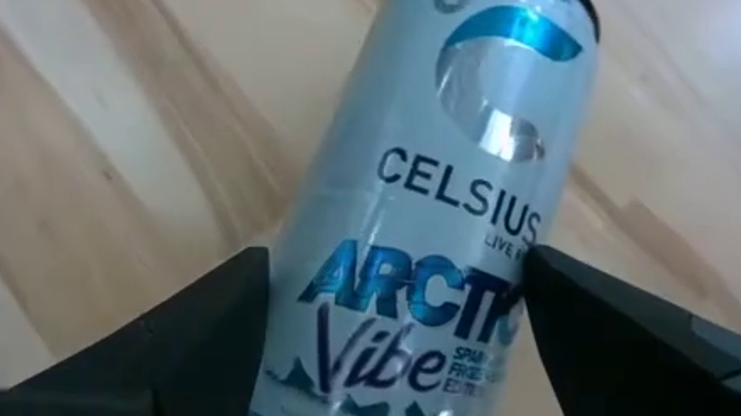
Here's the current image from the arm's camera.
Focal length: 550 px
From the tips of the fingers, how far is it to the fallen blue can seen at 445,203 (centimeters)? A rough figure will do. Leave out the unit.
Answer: 2
